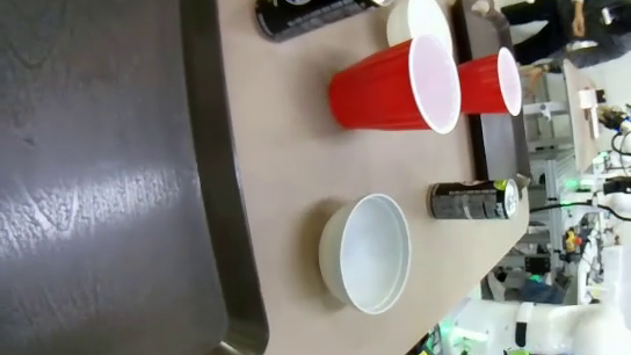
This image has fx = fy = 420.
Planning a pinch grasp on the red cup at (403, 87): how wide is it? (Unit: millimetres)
Roughly 77 mm
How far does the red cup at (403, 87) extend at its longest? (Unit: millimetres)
Roughly 126 mm
